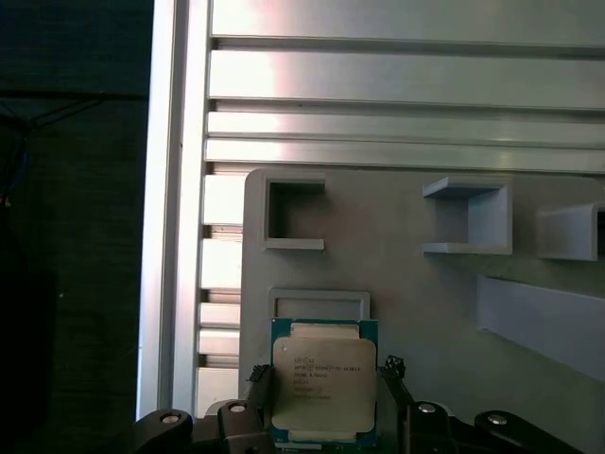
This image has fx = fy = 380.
Work out which of the cpu @ column 323, row 383 and the spot at column 367, row 99 is closer to the camera.
The cpu @ column 323, row 383
Depth estimate for the spot at column 14, row 235, please.
1078 millimetres
So how far away from us is the spot at column 458, row 87 in this picture?
232 millimetres
Depth-wise, which is further back, the spot at column 564, row 131 or the spot at column 80, row 88?
The spot at column 80, row 88
Depth estimate for the spot at column 125, row 315, please.
1074 millimetres
Find the depth of the spot at column 478, row 53.
236 millimetres
